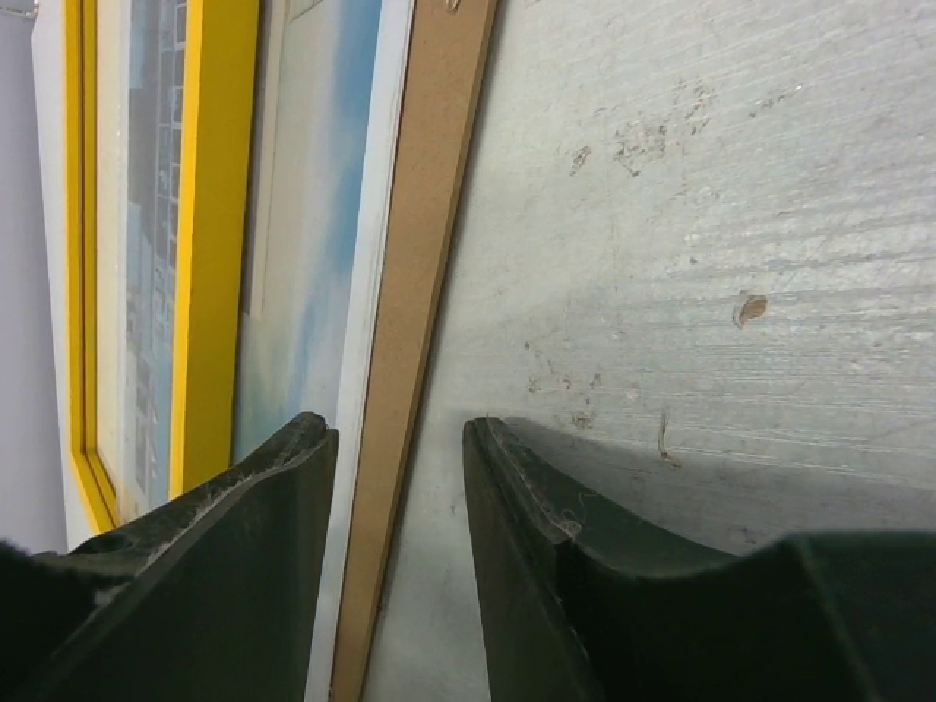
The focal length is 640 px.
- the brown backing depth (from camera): 175 mm
